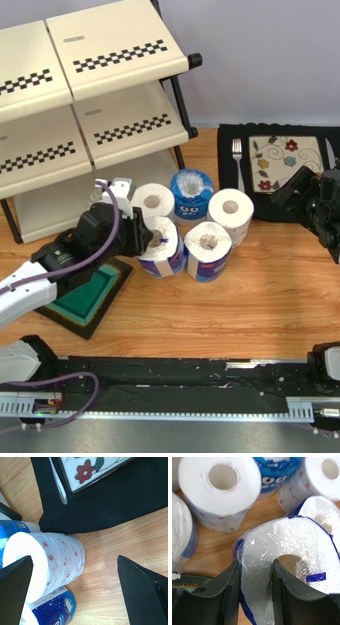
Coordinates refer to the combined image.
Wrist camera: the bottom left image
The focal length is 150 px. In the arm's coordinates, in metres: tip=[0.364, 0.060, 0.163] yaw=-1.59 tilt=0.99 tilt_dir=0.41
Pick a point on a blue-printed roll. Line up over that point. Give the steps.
Blue-printed roll: at (50, 612)
Spot straight below the gripper: (118, 549)
Offset right in the picture ≈ -0.092 m
Offset up in the picture ≈ -0.105 m
Picture right, in the arm's axes = (cos(yaw), sin(yaw)) = (cos(-1.59), sin(-1.59)) = (-0.019, -1.000)
Picture up, in the arm's axes = (-sin(yaw), cos(yaw)) = (1.000, -0.019)
Move = offset right · picture right + offset up · picture up = -0.092 · (-0.019, -1.000) + (-0.105) · (1.000, -0.019) = (-0.103, 0.094) m
Target = tip + move = (0.364, 0.060) + (-0.103, 0.094) = (0.261, 0.154) m
Length of the move = √((-0.103)² + 0.094²) = 0.139 m
Already lined up (within 0.02 m)? 0.139 ≥ 0.02, so no
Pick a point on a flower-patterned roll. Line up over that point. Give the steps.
Flower-patterned roll: at (50, 559)
Spot straight below the gripper: (118, 549)
Offset right in the picture ≈ -0.068 m
Offset up in the picture ≈ -0.010 m
Picture right, in the arm's axes = (cos(yaw), sin(yaw)) = (cos(-1.59), sin(-1.59)) = (-0.019, -1.000)
Picture up, in the arm's axes = (-sin(yaw), cos(yaw)) = (1.000, -0.019)
Move = offset right · picture right + offset up · picture up = -0.068 · (-0.019, -1.000) + (-0.010) · (1.000, -0.019) = (-0.009, 0.068) m
Target = tip + move = (0.364, 0.060) + (-0.009, 0.068) = (0.355, 0.128) m
Length of the move = √((-0.009)² + 0.068²) = 0.069 m
Already lined up (within 0.02 m)? 0.069 ≥ 0.02, so no
